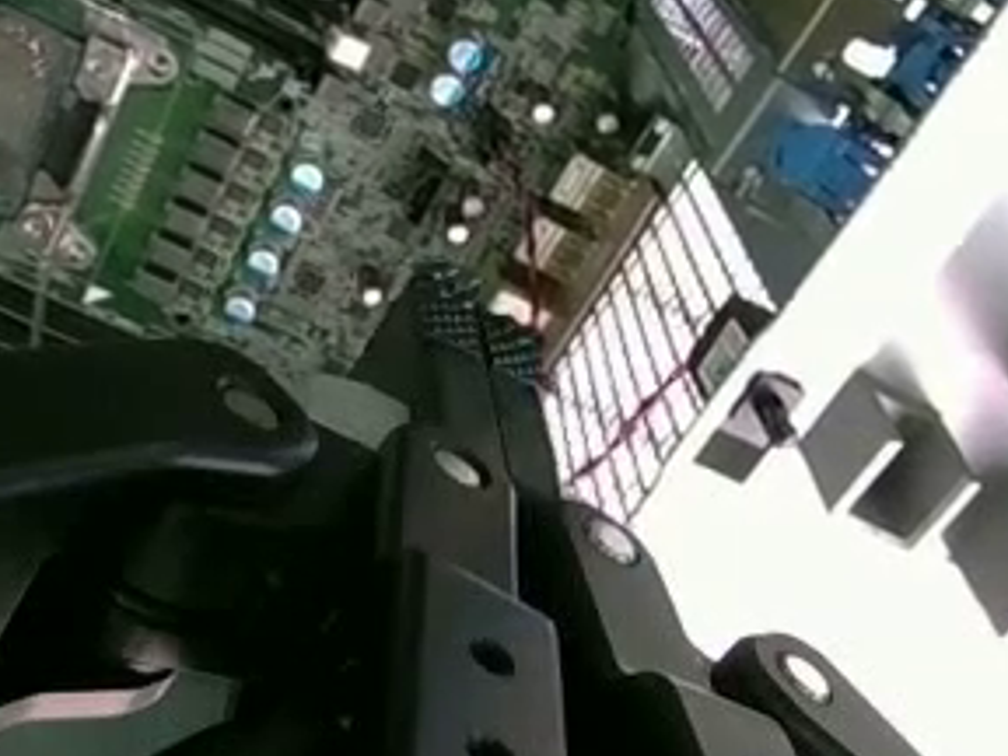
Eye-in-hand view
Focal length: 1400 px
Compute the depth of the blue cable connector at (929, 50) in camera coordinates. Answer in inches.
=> 8
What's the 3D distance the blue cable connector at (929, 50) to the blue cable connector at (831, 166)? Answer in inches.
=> 1
